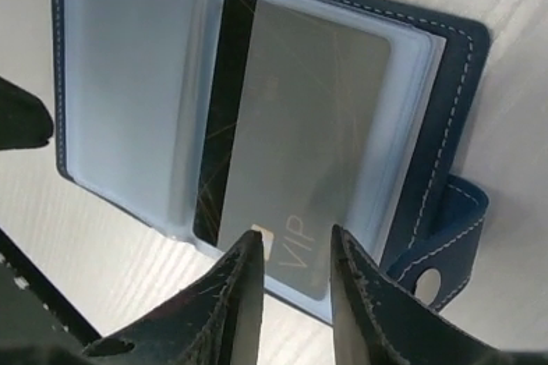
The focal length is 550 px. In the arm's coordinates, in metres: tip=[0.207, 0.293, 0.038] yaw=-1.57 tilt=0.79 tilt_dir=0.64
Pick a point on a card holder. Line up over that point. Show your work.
Card holder: at (145, 9)
Spot straight below the gripper: (329, 221)
Offset right in the image ~ -0.068 m
Offset up in the image ~ 0.061 m
Image right, in the arm's axes = (cos(yaw), sin(yaw)) = (cos(-1.57), sin(-1.57)) = (0.001, -1.000)
Image up, in the arm's axes = (-sin(yaw), cos(yaw)) = (1.000, 0.001)
Move = offset right * image right + offset up * image up = -0.068 * (0.001, -1.000) + 0.061 * (1.000, 0.001) = (0.061, 0.068) m
New position = tip + move = (0.207, 0.293) + (0.061, 0.068) = (0.268, 0.361) m
Length of the move = sqrt(0.061**2 + 0.068**2) = 0.091 m
Lined up to begin with (within 0.02 m)? 0.091 >= 0.02, so no
